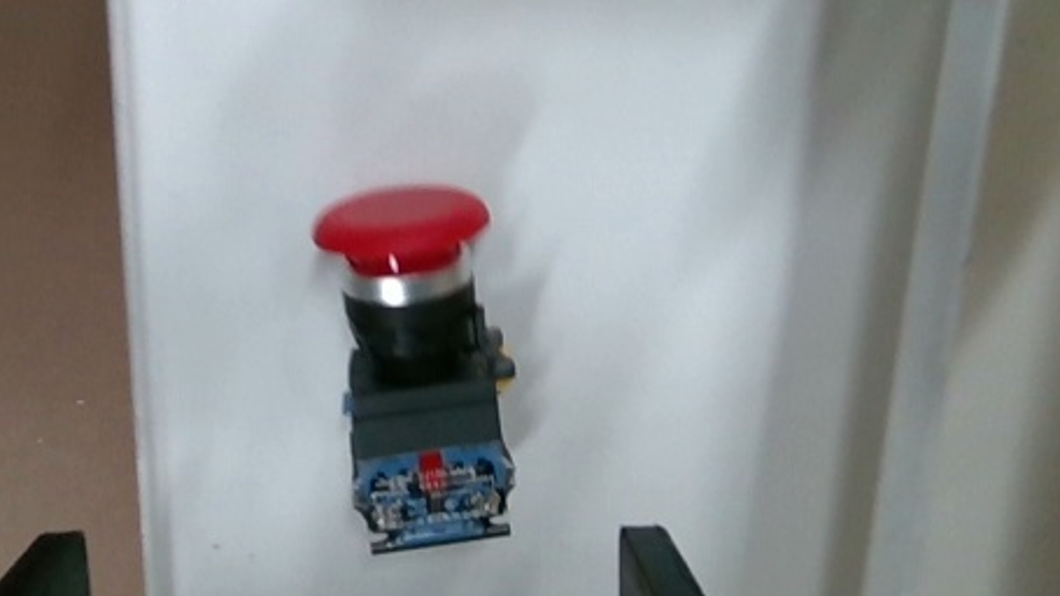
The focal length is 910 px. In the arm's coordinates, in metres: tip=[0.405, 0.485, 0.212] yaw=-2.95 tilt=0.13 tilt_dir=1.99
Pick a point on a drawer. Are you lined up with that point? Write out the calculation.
Drawer: at (224, 122)
Going straight down, the gripper lands at: (363, 340)
Gap right in the picture ~ -0.039 m
Gap up in the picture ~ 0.061 m
Picture right, in the arm's axes = (cos(yaw), sin(yaw)) = (cos(-2.95), sin(-2.95)) = (-0.982, -0.190)
Picture up, in the arm's axes = (-sin(yaw), cos(yaw)) = (0.190, -0.982)
Move = gap right * picture right + gap up * picture up = -0.039 * (-0.982, -0.190) + 0.061 * (0.190, -0.982) = (0.050, -0.052) m
New position = tip + move = (0.405, 0.485) + (0.050, -0.052) = (0.455, 0.433) m
Distance to move = sqrt(0.050**2 + (-0.052)**2) = 0.072 m
Lined up (within 0.02 m)? 0.072 >= 0.02, so no
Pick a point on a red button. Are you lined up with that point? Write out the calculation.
Red button: at (411, 355)
Going straight down, the gripper lands at: (363, 340)
Gap right in the picture ~ 0.014 m
Gap up in the picture ~ -0.004 m
Picture right, in the arm's axes = (cos(yaw), sin(yaw)) = (cos(-2.95), sin(-2.95)) = (-0.982, -0.190)
Picture up, in the arm's axes = (-sin(yaw), cos(yaw)) = (0.190, -0.982)
Move = gap right * picture right + gap up * picture up = 0.014 * (-0.982, -0.190) + (-0.004) * (0.190, -0.982) = (-0.015, 0.001) m
New position = tip + move = (0.405, 0.485) + (-0.015, 0.001) = (0.390, 0.486) m
Distance to move = sqrt((-0.015)**2 + 0.001**2) = 0.015 m
Lined up (within 0.02 m)? 0.015 < 0.02, so yes
